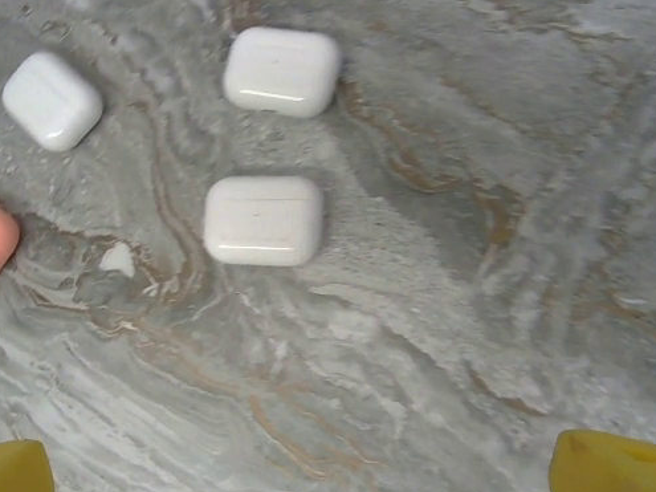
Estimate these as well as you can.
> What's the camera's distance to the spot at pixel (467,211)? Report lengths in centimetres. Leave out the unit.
25.6
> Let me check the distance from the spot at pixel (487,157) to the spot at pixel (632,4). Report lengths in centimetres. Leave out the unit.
10.4
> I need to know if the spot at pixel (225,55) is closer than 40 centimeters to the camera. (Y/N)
Y.
